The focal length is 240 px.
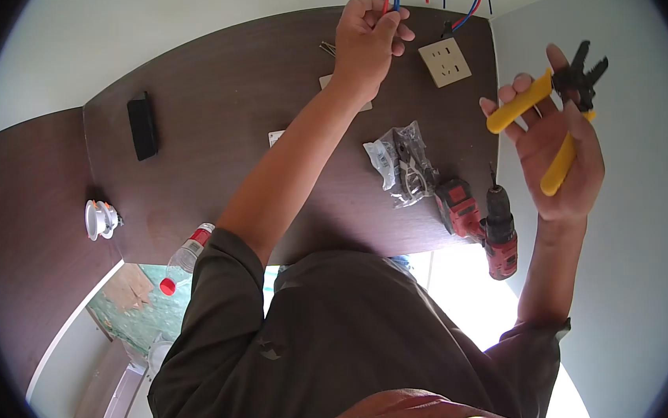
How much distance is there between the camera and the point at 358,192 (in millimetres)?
516

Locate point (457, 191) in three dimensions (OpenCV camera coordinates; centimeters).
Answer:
(26.0, -3.5, 45.8)

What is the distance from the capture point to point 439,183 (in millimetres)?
501

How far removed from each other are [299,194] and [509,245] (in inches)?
12.25

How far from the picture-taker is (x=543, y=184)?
14.8 centimetres

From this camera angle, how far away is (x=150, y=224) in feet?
1.829

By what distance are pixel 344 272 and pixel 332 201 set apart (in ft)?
0.599

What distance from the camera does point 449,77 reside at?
37.2 cm

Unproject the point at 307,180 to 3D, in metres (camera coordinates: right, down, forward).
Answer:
(-0.031, -0.034, 0.286)

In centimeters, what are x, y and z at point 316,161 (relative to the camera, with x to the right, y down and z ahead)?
(-2.0, -5.5, 27.4)

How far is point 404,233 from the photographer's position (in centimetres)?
55.6

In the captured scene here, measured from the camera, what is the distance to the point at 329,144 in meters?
0.270

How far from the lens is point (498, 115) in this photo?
0.561ft

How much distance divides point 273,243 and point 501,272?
0.349 metres

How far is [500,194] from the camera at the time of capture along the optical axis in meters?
0.270

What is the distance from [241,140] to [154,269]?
1.853 m
